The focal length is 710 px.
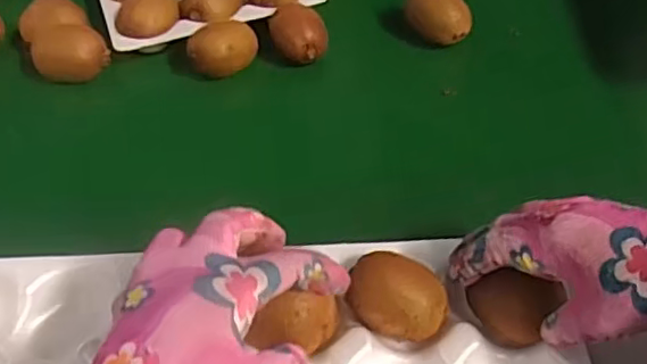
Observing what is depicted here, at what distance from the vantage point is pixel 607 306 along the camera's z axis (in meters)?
0.359

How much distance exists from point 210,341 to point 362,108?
484 millimetres

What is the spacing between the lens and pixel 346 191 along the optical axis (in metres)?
0.770

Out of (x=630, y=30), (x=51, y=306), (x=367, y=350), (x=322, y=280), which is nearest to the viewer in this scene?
(x=322, y=280)

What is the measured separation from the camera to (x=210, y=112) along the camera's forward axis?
2.446ft

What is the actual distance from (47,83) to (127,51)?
0.276ft

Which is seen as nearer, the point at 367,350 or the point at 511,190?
the point at 367,350

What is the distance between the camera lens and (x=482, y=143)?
717mm

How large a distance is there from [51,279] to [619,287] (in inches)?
14.22

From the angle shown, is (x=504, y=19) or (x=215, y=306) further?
(x=504, y=19)

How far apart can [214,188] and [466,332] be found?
399mm

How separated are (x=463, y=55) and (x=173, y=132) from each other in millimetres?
310

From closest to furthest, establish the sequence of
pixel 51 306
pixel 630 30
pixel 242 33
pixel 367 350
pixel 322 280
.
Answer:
pixel 322 280, pixel 367 350, pixel 51 306, pixel 242 33, pixel 630 30

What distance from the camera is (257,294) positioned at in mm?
323

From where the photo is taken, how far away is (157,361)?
0.291 meters

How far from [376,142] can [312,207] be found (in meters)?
0.102

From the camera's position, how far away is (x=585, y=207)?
394 millimetres

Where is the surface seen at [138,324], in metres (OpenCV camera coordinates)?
(-0.083, 0.064, 0.316)

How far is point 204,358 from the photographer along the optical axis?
0.294 m

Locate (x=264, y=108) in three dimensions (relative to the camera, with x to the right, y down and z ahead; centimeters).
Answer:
(-6.3, -7.8, 75.6)

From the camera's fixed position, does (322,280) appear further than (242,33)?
No

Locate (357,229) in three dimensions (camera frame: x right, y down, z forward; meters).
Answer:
(0.038, 0.052, 0.774)

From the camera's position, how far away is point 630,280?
350 mm
